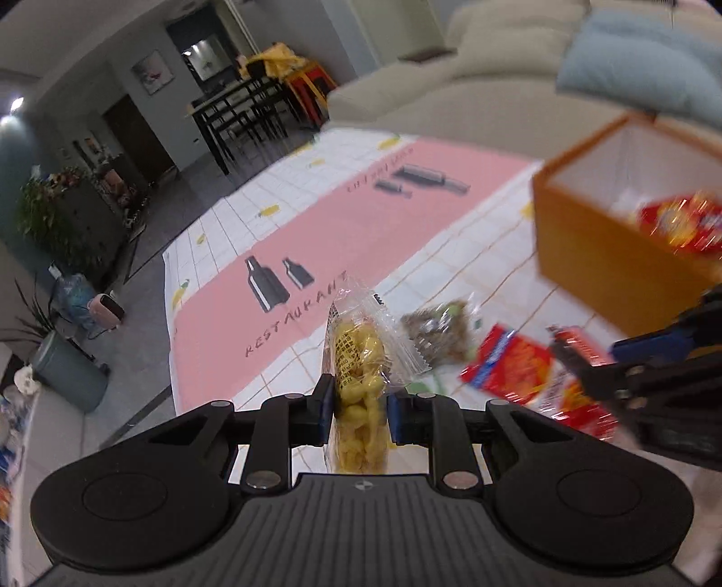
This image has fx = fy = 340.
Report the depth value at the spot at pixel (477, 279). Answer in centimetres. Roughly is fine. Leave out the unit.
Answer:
35
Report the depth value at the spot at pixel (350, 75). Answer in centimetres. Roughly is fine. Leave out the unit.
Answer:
223
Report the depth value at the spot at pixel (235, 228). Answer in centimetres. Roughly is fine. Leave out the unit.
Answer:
72
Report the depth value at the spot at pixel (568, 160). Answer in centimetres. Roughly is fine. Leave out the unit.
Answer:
25
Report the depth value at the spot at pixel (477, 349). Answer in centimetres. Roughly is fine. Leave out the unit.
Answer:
29
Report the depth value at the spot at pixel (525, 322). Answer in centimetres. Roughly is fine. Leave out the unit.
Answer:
29
